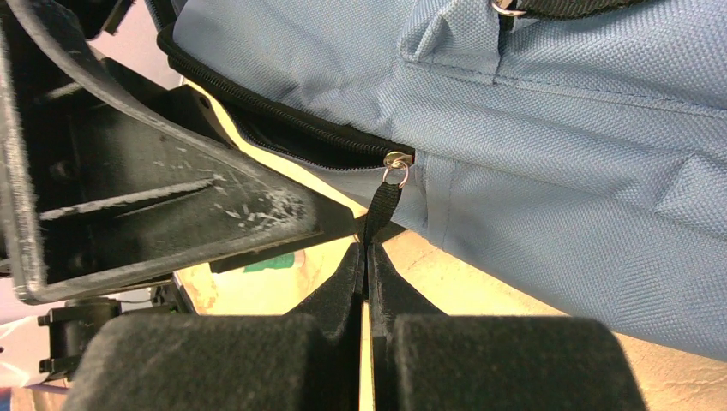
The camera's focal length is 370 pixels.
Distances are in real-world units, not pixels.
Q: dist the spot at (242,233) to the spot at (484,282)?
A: 15.3 cm
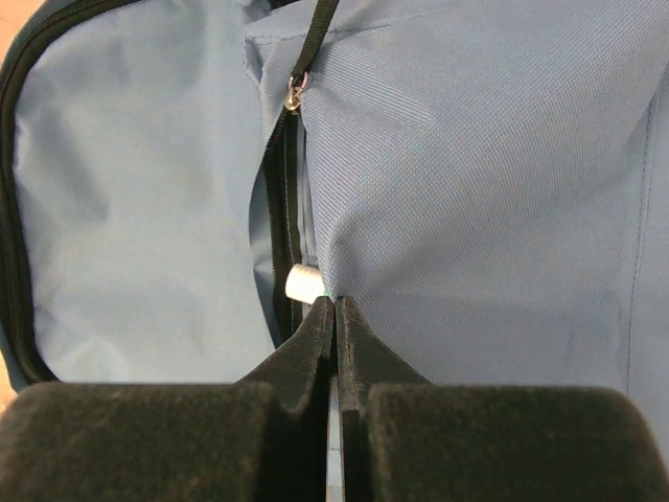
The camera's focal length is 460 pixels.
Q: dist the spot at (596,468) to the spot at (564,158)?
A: 17.2 cm
